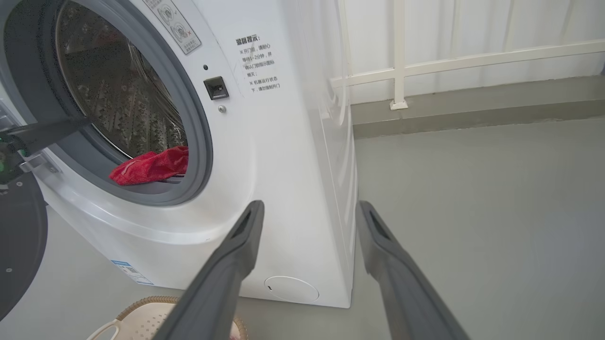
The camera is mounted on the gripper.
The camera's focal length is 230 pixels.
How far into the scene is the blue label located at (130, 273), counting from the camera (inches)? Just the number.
22.7

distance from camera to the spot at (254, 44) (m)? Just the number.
0.193

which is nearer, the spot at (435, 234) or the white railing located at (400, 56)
spot at (435, 234)

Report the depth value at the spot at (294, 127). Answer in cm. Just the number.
23.1

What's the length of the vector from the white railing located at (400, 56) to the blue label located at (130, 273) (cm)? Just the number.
113.3

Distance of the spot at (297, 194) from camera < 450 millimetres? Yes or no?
Yes

